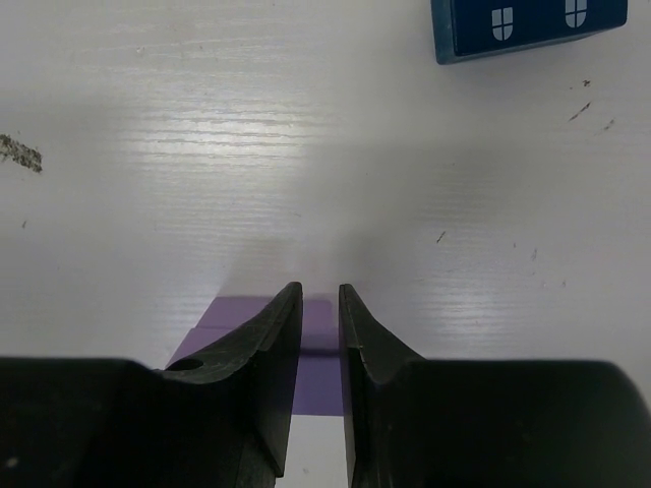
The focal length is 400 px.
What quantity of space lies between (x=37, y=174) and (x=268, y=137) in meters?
0.11

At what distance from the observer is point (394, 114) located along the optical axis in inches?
6.87

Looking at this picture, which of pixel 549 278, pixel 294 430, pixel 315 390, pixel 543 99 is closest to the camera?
pixel 315 390

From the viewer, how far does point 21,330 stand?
21.1 cm

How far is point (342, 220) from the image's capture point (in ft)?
0.62

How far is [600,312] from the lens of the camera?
0.658 ft

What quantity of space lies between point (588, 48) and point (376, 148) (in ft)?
0.32

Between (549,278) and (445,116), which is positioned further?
(549,278)

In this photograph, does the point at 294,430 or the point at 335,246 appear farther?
the point at 294,430

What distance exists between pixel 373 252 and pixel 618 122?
0.401ft

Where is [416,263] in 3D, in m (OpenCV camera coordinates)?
(0.040, 0.011, 0.195)

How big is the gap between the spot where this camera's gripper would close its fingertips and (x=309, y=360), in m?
0.03

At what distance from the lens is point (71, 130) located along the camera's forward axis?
0.18 metres

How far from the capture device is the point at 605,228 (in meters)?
0.19

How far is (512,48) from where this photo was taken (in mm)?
142

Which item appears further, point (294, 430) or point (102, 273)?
point (294, 430)

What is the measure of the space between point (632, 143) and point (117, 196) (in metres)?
0.24

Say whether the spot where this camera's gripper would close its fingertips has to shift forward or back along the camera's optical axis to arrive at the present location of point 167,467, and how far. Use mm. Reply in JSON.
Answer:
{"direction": "back", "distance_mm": 109}

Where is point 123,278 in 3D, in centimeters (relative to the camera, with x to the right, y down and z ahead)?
(-10.7, 1.9, 20.1)

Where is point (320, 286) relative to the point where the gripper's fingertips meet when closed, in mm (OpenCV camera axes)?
(-1, 3, 51)

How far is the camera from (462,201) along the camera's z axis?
7.30 inches

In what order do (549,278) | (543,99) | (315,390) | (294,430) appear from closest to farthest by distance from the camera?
(315,390)
(543,99)
(549,278)
(294,430)

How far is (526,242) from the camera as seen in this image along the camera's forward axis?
191 mm

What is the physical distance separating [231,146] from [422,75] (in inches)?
3.52

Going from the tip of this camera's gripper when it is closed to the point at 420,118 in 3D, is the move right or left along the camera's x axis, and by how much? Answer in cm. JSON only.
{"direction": "right", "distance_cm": 4.4}

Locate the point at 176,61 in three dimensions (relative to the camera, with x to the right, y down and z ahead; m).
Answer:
(-0.068, -0.077, 0.170)

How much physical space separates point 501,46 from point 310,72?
7.6 cm
